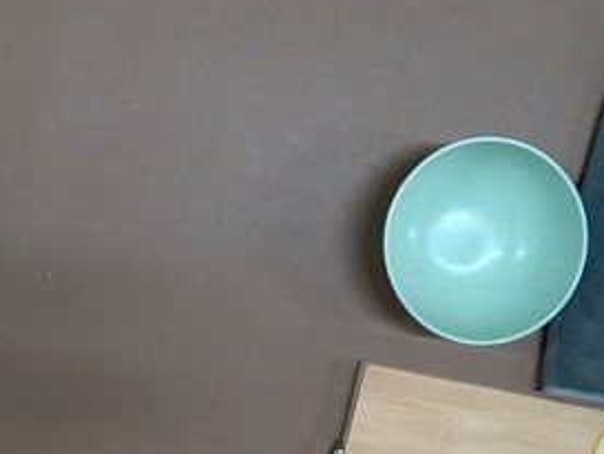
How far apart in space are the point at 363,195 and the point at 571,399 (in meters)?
0.209

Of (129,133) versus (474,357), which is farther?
(474,357)

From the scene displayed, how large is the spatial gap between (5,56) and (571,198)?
0.382 meters

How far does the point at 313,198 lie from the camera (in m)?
0.594

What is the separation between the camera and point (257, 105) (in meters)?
0.586

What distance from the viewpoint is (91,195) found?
1.876 feet

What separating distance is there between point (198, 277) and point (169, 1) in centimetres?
18.7

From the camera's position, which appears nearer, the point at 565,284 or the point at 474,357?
the point at 565,284

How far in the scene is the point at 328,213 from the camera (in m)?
0.596

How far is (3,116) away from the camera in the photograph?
0.561 m

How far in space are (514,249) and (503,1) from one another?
169 mm

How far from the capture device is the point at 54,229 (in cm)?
56.9

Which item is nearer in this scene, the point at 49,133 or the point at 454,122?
the point at 49,133

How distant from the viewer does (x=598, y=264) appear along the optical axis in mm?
622

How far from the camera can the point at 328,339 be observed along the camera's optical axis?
60.0cm

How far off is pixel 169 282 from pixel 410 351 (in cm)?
17.6

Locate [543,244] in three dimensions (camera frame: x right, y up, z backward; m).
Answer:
(0.160, -0.013, -0.591)

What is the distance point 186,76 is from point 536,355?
1.029 feet

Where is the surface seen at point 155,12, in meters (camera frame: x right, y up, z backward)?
(-0.098, 0.143, -0.574)

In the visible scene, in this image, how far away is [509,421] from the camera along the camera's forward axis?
610mm

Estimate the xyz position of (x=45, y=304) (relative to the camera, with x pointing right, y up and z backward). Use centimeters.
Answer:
(-17.5, -5.3, -56.9)
